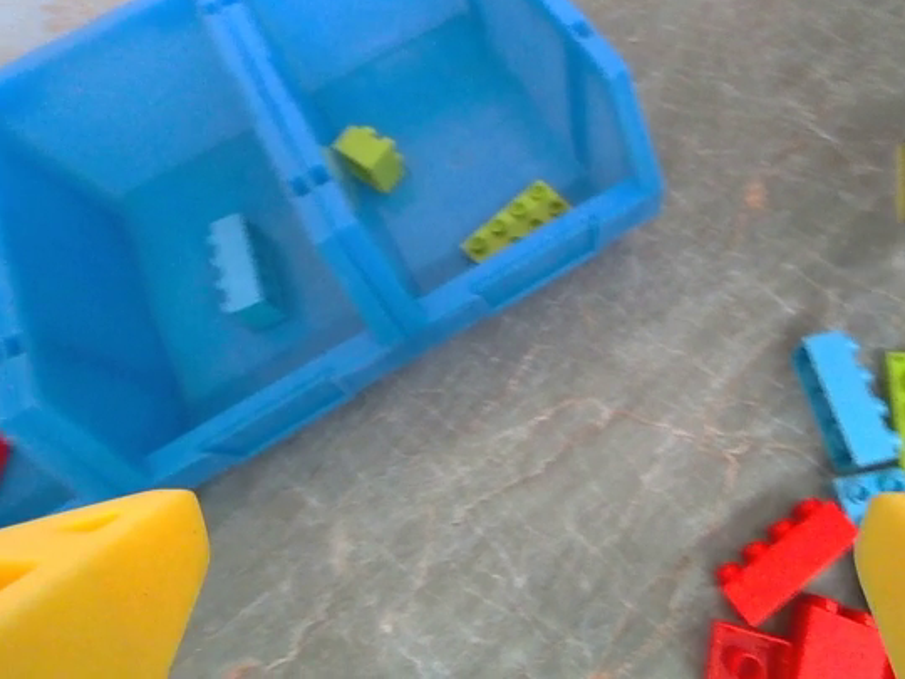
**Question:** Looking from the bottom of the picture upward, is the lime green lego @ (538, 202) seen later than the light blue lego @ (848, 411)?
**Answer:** yes

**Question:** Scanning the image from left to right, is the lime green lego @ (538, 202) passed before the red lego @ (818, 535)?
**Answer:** yes

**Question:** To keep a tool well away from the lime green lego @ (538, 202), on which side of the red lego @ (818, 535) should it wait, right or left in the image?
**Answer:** right

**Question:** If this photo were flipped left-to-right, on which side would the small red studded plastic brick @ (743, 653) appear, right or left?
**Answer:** left

